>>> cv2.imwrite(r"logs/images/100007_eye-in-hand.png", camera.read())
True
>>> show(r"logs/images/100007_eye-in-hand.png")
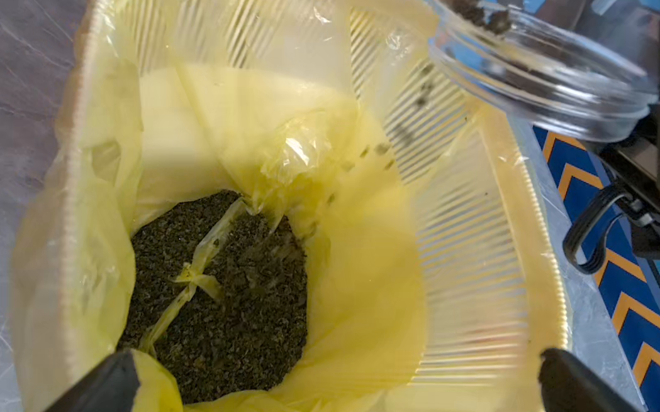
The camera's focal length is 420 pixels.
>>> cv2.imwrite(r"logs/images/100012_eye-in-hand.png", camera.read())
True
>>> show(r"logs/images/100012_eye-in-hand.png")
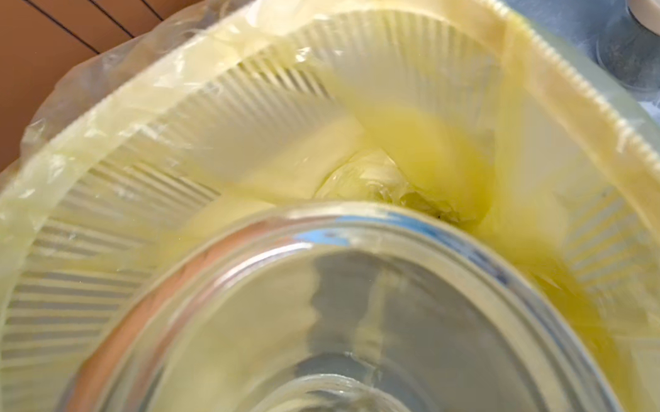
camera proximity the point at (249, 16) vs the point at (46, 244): the point at (249, 16)
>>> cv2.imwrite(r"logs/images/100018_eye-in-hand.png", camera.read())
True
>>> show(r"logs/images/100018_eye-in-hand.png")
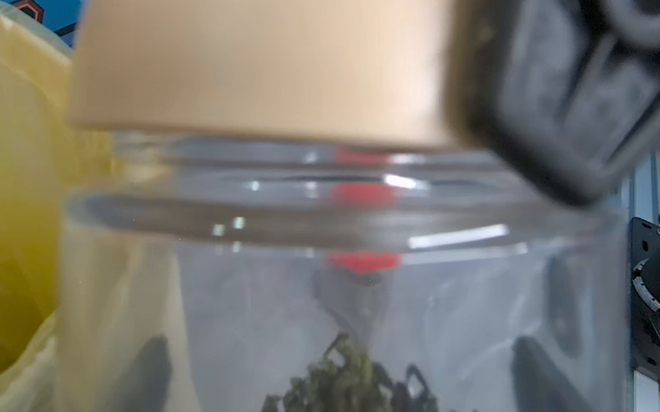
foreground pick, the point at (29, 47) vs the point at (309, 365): the point at (309, 365)
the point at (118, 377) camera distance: 0.07 m
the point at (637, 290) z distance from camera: 0.46 m
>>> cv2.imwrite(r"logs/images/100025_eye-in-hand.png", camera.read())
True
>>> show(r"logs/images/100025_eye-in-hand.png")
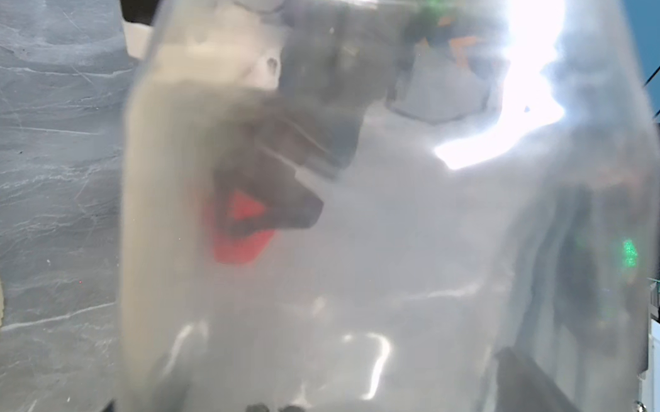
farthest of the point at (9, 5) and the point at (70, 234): the point at (9, 5)
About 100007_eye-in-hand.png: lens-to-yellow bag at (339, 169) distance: 0.39 m
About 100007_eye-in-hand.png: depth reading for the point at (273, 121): 0.33 m
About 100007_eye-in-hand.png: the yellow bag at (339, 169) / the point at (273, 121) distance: 0.09 m
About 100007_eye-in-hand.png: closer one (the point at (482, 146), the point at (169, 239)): the point at (482, 146)
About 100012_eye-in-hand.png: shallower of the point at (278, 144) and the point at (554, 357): the point at (554, 357)
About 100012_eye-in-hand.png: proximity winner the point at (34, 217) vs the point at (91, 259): the point at (34, 217)
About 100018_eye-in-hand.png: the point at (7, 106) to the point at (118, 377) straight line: 0.18 m
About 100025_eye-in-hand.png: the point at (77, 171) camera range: 0.33 m
